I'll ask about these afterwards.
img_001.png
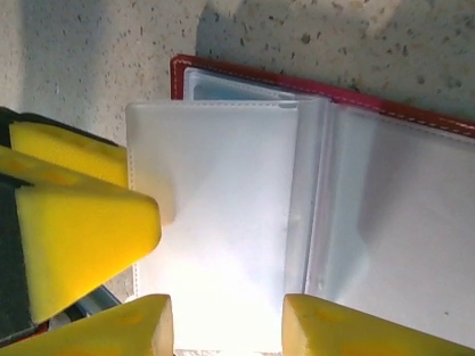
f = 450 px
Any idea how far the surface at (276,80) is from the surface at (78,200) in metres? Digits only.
0.082

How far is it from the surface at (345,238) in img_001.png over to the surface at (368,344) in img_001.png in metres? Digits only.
0.073

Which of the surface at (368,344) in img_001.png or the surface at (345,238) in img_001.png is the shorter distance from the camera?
surface at (368,344) in img_001.png

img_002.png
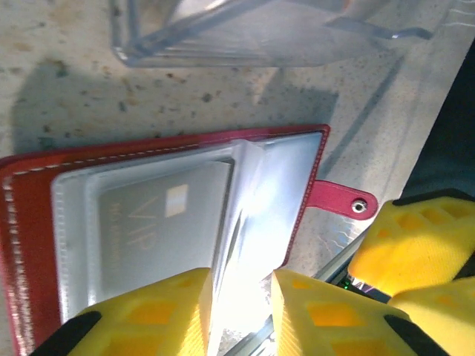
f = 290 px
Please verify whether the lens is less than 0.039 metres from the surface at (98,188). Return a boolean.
false

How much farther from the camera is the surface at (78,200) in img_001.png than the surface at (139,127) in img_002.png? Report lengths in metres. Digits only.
0.023

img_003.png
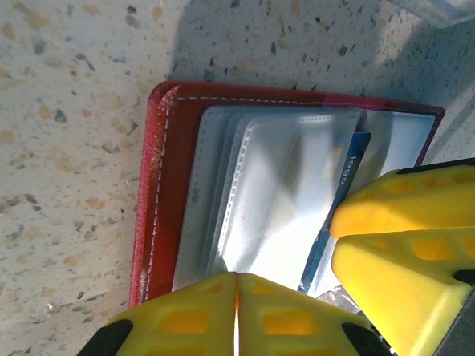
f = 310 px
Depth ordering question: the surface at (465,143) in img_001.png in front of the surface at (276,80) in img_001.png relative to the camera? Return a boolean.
true

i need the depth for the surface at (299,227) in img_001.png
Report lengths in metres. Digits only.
0.145

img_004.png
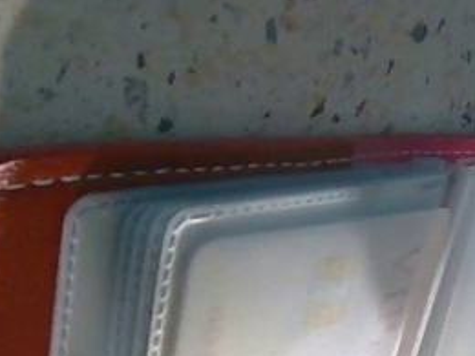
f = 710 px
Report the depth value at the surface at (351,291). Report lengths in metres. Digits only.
0.106

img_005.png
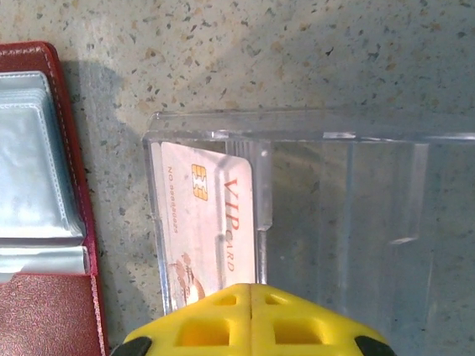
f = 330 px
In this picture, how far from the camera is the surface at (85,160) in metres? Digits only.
0.143

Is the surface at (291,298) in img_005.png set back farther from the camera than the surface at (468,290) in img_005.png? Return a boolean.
false

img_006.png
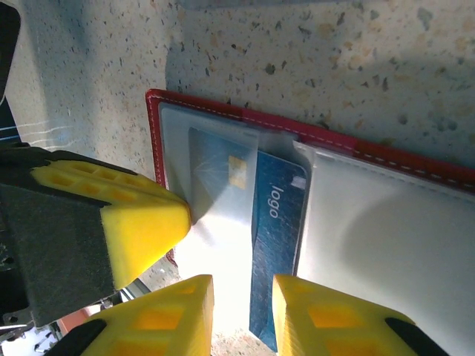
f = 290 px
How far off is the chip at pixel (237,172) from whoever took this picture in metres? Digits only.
0.101

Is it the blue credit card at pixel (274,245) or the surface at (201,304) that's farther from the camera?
blue credit card at pixel (274,245)

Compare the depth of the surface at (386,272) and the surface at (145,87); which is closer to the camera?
surface at (386,272)

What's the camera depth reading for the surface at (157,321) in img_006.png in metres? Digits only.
0.072

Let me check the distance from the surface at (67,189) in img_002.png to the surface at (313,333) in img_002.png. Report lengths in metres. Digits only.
0.063

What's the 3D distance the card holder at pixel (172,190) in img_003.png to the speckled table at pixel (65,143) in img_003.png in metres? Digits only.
0.024

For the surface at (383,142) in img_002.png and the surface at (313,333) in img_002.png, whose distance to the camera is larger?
surface at (383,142) in img_002.png

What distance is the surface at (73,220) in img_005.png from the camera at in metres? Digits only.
0.141

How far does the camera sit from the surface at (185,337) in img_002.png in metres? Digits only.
0.057

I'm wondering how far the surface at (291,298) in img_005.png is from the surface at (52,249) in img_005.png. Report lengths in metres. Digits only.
0.119

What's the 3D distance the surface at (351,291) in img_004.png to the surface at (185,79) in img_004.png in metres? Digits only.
0.041

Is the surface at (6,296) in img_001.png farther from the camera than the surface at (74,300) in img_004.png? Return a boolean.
true

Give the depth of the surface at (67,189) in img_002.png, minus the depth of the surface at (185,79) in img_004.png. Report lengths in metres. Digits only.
-0.021

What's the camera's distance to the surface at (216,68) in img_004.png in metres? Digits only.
0.091

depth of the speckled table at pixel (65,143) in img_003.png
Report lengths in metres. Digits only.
0.059

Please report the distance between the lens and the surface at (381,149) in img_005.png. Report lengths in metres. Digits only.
0.121

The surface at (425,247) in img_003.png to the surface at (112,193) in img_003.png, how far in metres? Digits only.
0.091

